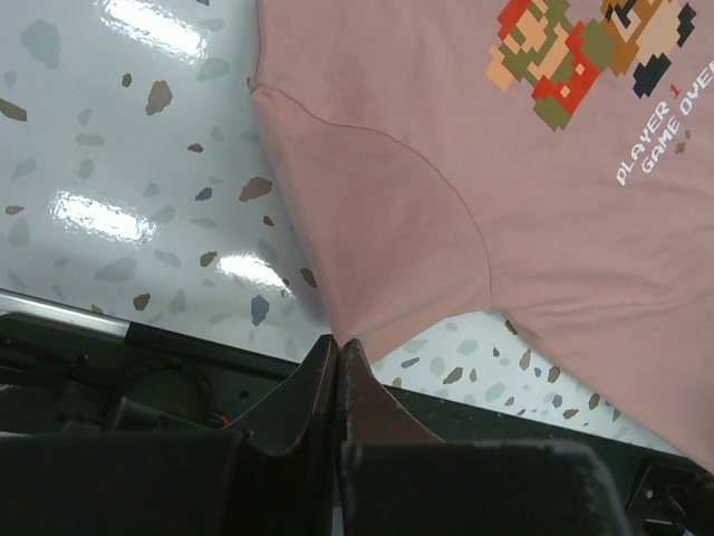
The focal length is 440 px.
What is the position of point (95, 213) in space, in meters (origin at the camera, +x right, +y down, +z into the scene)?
(-0.157, -0.034, 0.252)

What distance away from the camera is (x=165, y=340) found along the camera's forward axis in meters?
0.282

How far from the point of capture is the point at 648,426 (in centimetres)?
47.2

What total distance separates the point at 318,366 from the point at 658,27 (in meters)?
0.407

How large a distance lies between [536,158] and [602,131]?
2.69 inches

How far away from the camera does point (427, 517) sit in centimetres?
3.0

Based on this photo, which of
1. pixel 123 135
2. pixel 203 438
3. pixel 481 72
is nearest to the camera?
pixel 203 438

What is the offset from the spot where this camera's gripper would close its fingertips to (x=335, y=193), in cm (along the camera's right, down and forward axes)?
(-1.0, -7.4, 12.9)

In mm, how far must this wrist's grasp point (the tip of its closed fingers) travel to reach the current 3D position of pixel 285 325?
169

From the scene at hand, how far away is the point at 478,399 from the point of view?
388 millimetres

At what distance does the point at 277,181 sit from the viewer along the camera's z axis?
282 mm

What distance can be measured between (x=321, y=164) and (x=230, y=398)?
17.1 cm

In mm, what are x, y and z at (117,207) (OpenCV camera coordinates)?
(-146, -38, 255)

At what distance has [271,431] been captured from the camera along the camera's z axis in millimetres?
72

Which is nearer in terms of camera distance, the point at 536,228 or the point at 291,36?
the point at 291,36

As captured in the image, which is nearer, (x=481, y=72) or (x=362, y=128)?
(x=362, y=128)

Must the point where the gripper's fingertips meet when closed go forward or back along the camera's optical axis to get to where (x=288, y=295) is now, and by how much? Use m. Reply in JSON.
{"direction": "forward", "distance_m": 0.157}

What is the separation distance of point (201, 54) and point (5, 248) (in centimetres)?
15.6

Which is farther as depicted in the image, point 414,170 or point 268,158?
point 414,170

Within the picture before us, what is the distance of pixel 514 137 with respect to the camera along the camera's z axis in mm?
330

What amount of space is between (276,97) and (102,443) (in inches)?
10.06

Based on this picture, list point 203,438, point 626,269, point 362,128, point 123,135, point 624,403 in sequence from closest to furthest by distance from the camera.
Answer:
point 203,438, point 123,135, point 362,128, point 626,269, point 624,403

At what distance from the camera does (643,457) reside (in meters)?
0.491

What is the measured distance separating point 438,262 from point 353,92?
12.6 centimetres

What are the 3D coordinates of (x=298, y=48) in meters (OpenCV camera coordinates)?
(-0.040, -0.134, 0.260)

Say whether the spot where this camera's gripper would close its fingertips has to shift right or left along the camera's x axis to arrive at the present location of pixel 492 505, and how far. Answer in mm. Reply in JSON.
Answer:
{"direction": "right", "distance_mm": 17}

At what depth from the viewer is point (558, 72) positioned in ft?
1.072
